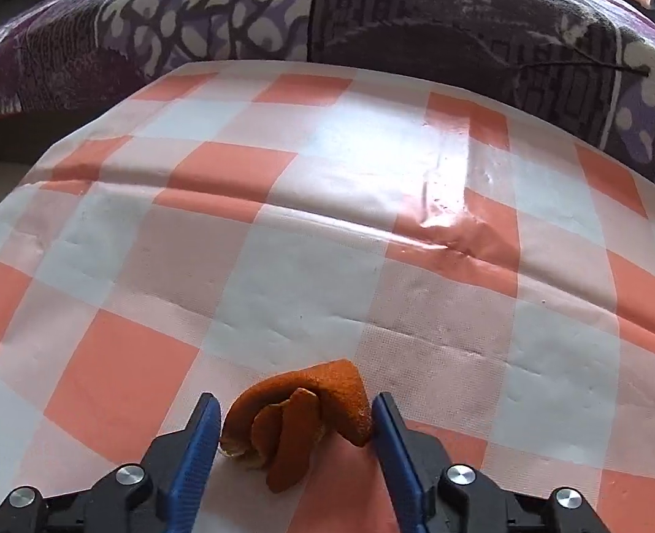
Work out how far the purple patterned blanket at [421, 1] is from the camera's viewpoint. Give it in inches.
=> 9.5 inches.
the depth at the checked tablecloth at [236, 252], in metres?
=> 0.154 metres.
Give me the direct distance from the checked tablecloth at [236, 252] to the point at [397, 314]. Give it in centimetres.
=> 7.0 centimetres.
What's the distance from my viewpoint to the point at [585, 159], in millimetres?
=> 213 millimetres.
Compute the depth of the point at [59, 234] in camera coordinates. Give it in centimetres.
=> 17.1 centimetres.
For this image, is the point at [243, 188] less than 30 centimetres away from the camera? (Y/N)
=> Y.
